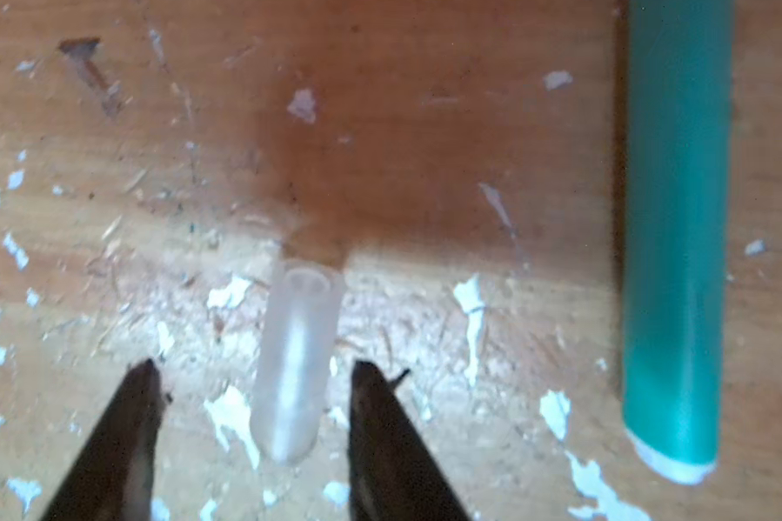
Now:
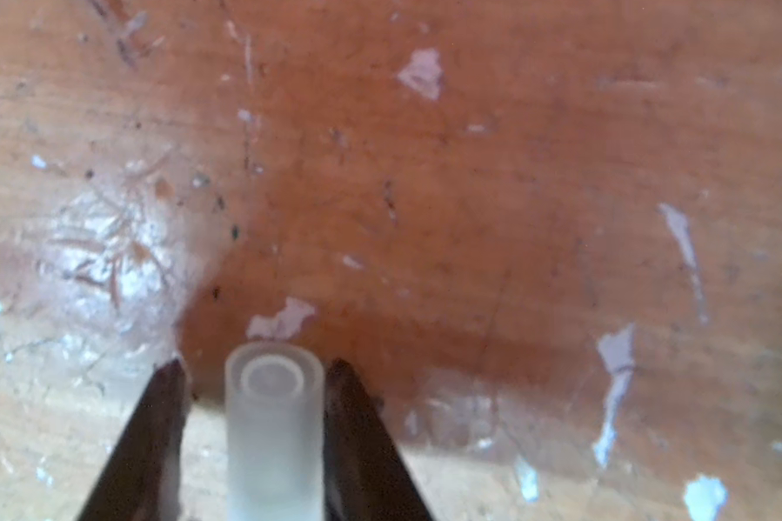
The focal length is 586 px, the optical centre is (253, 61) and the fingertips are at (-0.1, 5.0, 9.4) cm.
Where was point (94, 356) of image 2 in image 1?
[104, 331]
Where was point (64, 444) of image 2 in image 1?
[88, 401]
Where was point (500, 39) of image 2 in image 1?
[350, 77]
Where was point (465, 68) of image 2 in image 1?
[330, 99]
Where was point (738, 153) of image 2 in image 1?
[524, 141]
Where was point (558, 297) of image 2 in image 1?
[419, 259]
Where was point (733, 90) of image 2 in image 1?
[511, 97]
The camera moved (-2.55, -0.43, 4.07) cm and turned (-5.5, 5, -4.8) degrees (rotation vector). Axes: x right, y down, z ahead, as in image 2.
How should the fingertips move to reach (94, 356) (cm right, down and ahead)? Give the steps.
Match in image 1: (104, 331)
Lens distortion: small
Without the rotation = (104, 331) rotated by (5.5, -5, 4.8) degrees = (35, 257)
Parallax in y = 257 - 356 = -99 px
Pixels from centre = 257 - 61 = 196 px
Depth = (focal length × move down - pixels from centre × move ahead) / parallax = (586 × (-0.43) - 196 × 4.07) / (-99) = (-251.98 - 797.72) / (-99) = -1049.7 / (-99) = 10.6 cm
Right of the camera ≈ -2.9 cm
Down from the camera ≈ 5.0 cm
Offset = (right, down, depth) - fingertips = (-2.9, 5.0, 10.6) - (-0.1, 5.0, 9.4) = (-2.8, 0.0, 1.2) cm
Between the fingers? maybe
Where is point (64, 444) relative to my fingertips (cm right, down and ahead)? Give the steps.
Match in image 1: (88, 401)
Lens distortion: small
Without the rotation = (88, 401) rotated by (5.5, -5, 4.8) degrees = (15, 322)
Parallax in y = 322 - 444 = -122 px
Pixels from centre = 322 - 61 = 261 px
Depth = (focal length × move down - pixels from centre × move ahead) / parallax = (586 × (-0.43) - 261 × 4.07) / (-122) = (-251.98 - 1062.27) / (-122) = -1314.25 / (-122) = 10.8 cm
Right of the camera ≈ -3.4 cm
Down from the camera ≈ 6.7 cm
Offset = (right, down, depth) - fingertips = (-3.4, 6.7, 10.8) - (-0.1, 5.0, 9.4) = (-3.3, 1.7, 1.4) cm
Between the fingers? no
